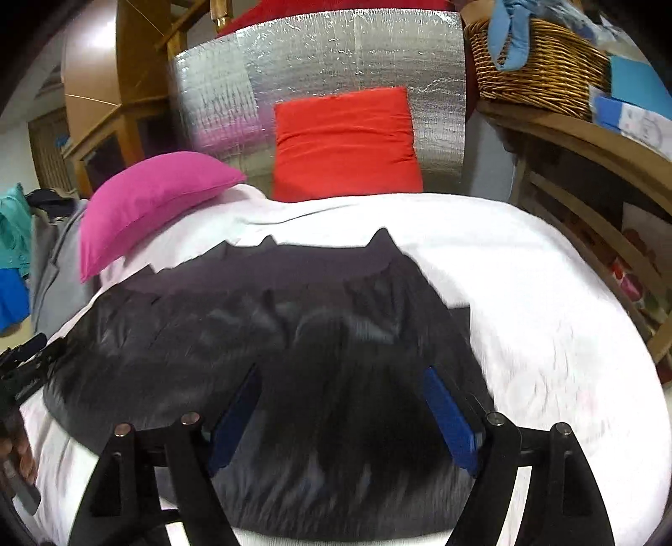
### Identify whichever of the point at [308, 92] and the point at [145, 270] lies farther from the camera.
point at [308, 92]

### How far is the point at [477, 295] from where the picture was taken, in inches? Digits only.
10.8

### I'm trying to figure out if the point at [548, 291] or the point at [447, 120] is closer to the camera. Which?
point at [548, 291]

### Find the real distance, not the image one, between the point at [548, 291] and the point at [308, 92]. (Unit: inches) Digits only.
31.6

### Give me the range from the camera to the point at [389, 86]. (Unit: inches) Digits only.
22.5

